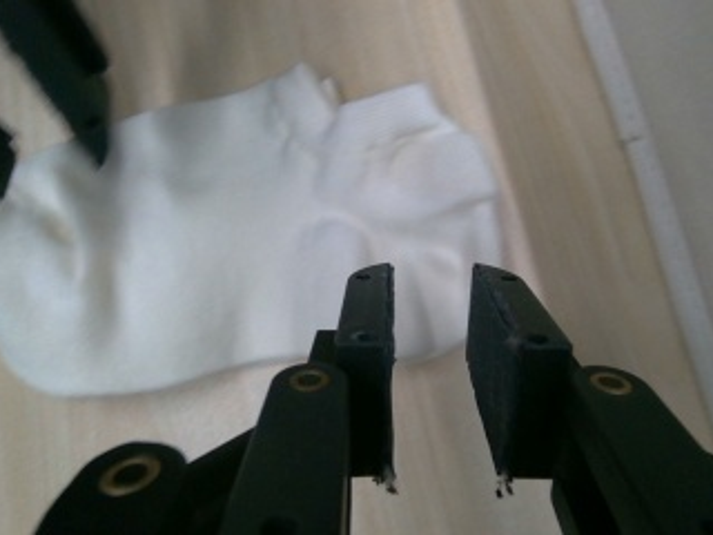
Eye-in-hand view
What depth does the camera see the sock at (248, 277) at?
Looks like 15cm.
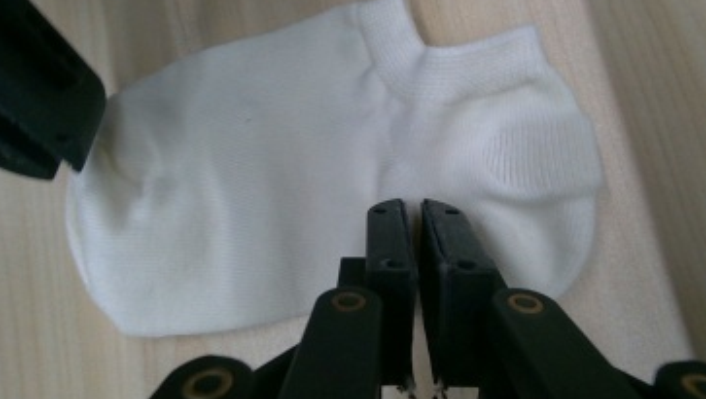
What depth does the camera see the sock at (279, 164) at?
Looks like 13cm.
